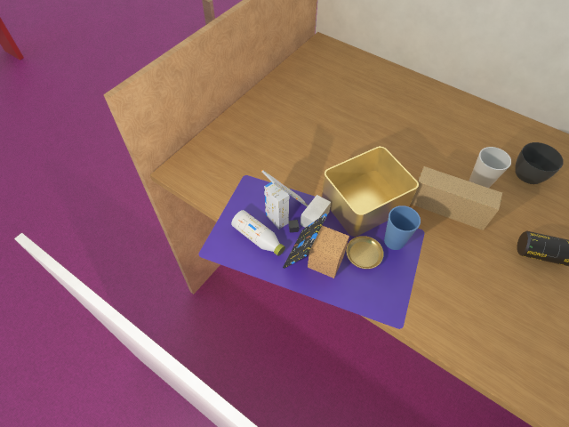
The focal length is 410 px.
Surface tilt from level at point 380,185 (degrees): 0
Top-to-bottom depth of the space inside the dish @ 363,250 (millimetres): 12
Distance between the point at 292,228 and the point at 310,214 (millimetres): 59
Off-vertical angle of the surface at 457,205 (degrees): 0
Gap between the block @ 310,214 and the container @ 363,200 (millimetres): 8
